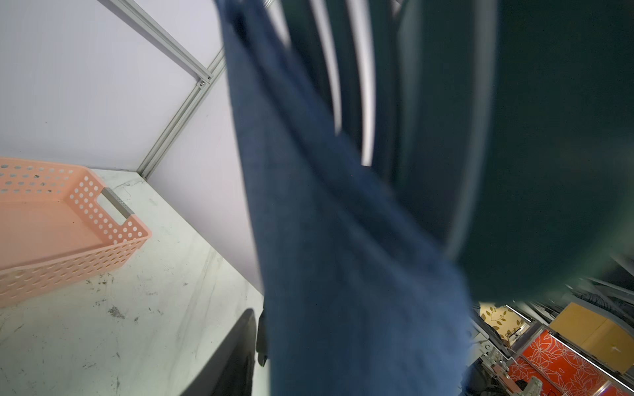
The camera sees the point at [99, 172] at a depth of 61.4 cm.
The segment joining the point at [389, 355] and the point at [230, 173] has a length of 79.0 cm.
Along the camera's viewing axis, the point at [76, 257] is 32.0 cm out.
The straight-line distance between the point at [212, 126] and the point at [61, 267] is 56.2 cm.
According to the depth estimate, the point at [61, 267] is 31.5 cm from the camera.
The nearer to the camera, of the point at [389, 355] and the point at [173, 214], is the point at [389, 355].
